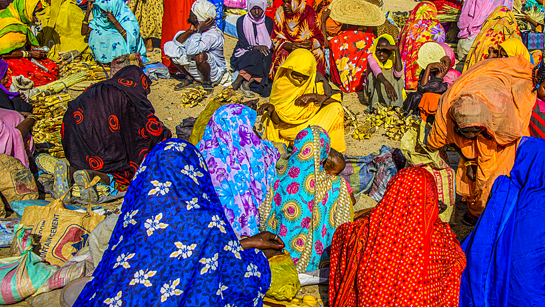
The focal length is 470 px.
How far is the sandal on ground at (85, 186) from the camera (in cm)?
443.8
